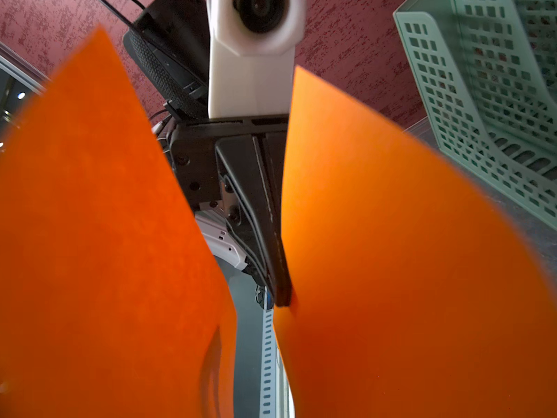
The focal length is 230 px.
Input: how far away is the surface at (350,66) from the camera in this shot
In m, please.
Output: ~0.545 m
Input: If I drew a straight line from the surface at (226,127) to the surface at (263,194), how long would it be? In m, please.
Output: ~0.050 m
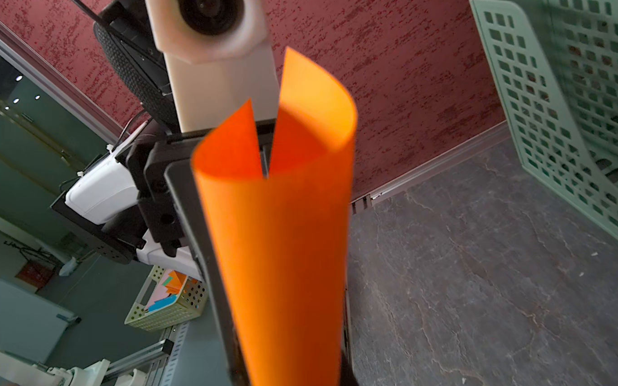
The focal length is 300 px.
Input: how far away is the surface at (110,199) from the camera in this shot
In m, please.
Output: ~0.327 m
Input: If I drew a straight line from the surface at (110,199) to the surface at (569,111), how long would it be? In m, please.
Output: ~0.494 m
